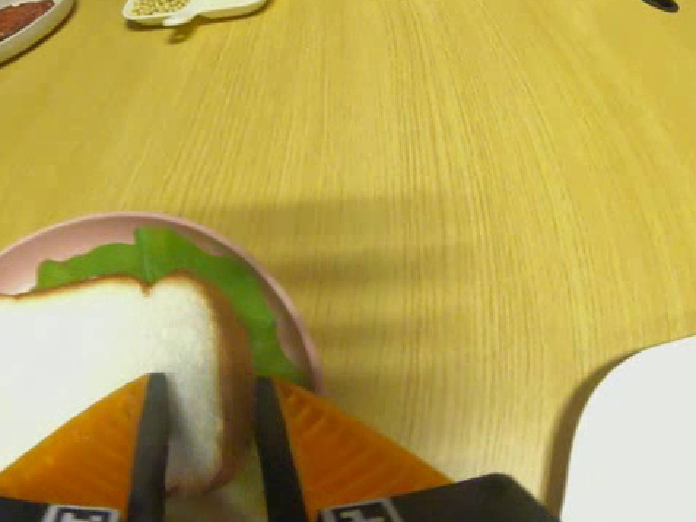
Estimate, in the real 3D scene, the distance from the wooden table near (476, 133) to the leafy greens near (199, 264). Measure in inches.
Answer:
approx 6.7 inches
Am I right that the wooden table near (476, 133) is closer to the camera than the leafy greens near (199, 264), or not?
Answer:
No.
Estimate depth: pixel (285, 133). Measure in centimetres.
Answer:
About 26.5 centimetres.
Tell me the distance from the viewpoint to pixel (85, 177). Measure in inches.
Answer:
Its depth is about 10.1 inches.
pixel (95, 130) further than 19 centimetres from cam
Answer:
Yes.
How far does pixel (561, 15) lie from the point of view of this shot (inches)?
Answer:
Looks like 13.0 inches.
